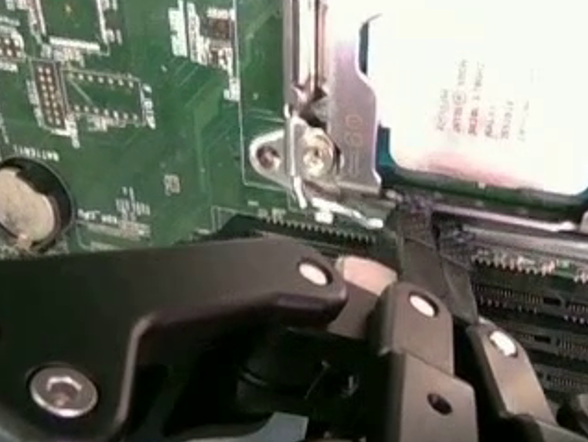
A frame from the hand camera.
The spot at pixel <84, 189>: how much farther than the spot at pixel <291, 398>? Answer: 7.8 centimeters.
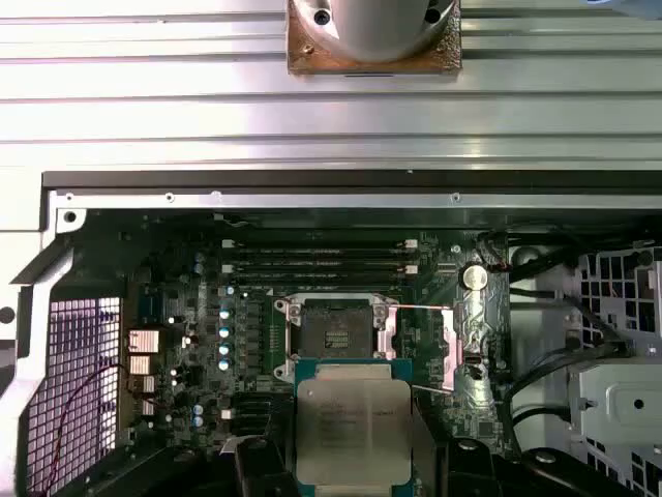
The spot at pixel <306, 79>: how much farther than the spot at pixel <599, 287>? Answer: 5.7 centimeters.
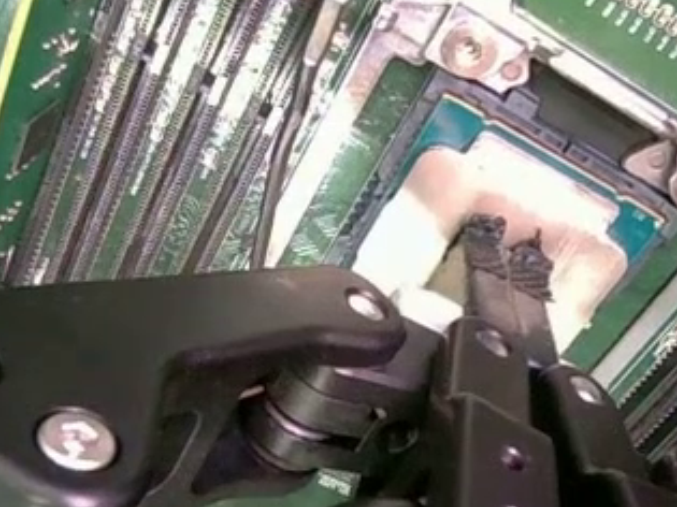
The spot at pixel <559, 11>: how much farther than the spot at pixel <527, 505>? Answer: 5.6 centimeters.
